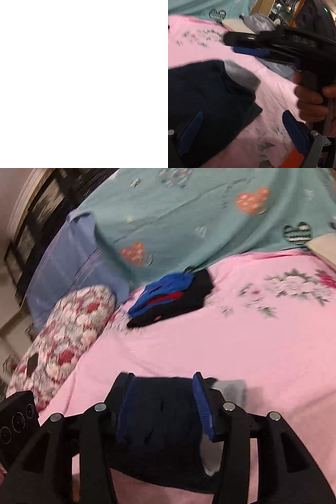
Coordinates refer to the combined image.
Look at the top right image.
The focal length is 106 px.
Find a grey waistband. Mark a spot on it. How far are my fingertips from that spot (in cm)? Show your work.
Where the fingertips would meet: pixel (241, 109), depth: about 13.1 cm
Grey waistband: pixel (242, 75), depth: about 19.2 cm
Ahead = object depth - fingertip depth = 19.2 - 13.1 = 6.1 cm
Right of the fingertips: about 0.1 cm
Down from the fingertips: about -4.6 cm
Total distance = sqrt(ahead^2 + right^2 + down^2) = sqrt(6.1^2 + 0.1^2 + (-4.6)^2) = 7.6 cm
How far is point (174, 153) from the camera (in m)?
0.045
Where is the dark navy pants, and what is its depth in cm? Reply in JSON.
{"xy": [179, 102], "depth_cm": 12.4}
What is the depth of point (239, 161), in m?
0.121
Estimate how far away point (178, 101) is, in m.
0.125
